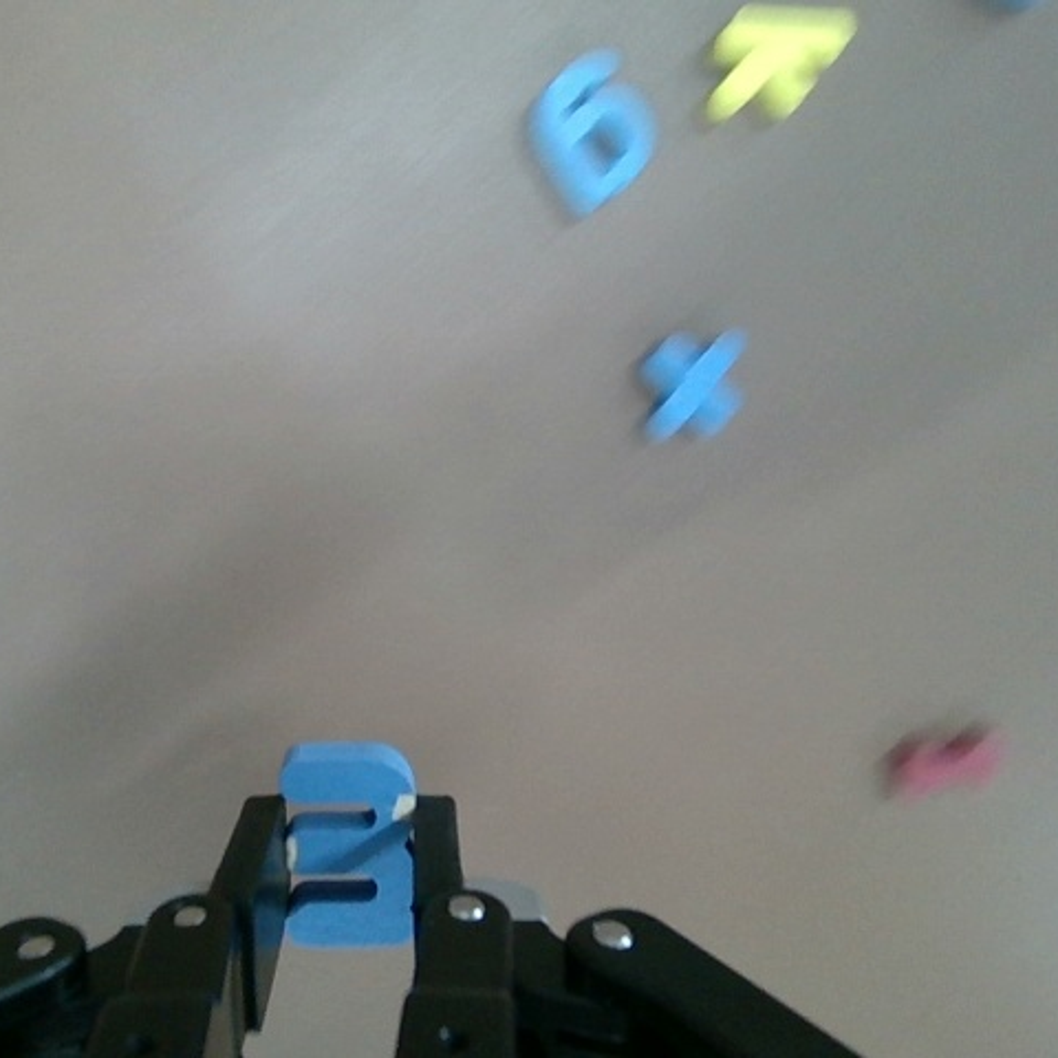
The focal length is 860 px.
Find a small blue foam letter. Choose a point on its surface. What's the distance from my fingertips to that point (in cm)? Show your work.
Where the fingertips would meet: at (347, 843), depth ≈ 16.4 cm
Small blue foam letter: at (591, 126), depth ≈ 21.9 cm
Ahead = object depth − fingertip depth = 21.9 − 16.4 = 5.5 cm
Right of the fingertips ≈ 5.9 cm
Down from the fingertips ≈ -16.5 cm
Total distance = √(ahead² + right² + down²) = √(5.5² + 5.9² + (-16.5)²) = 18.4 cm
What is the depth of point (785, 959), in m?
0.29
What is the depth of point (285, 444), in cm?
23.3
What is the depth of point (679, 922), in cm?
28.6
